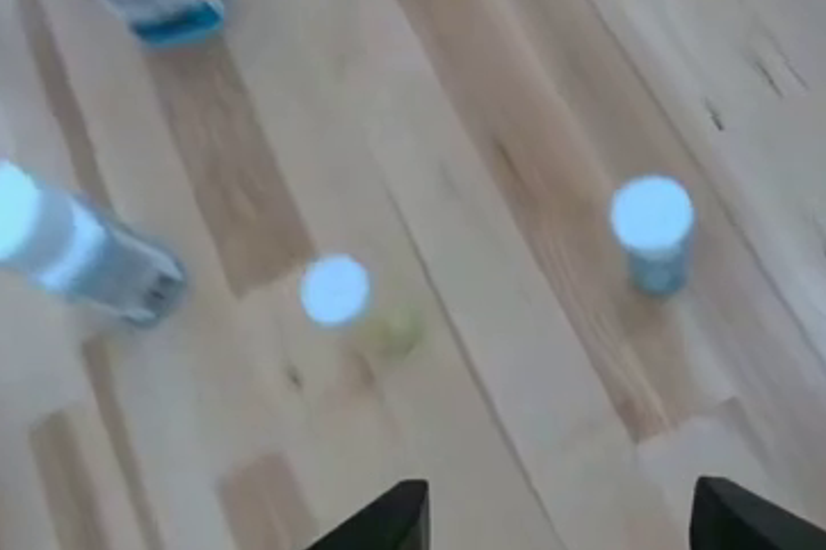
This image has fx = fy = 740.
Q1. Which side of the small white-capped bottle at (30, 229), left or right, should a spoon go if it must sit between the small white-capped bottle at (30, 229) and the blue bottle at (167, 3) in the picture?
A1. right

Q2. A puck slides from the small white-capped bottle at (30, 229) horizontally toward the right border of the image. Will it go over the image's central vertical line?
A2. yes

Q3. Is nudging the blue bottle at (167, 3) to the right in the camera frame the way to close the gap between it and the gripper?
A3. yes

Q4. Measuring in pixels up from the bottom edge of the photo, is the small white-capped bottle at (30, 229) at a lesser height than the blue bottle at (167, 3)?
A4. yes

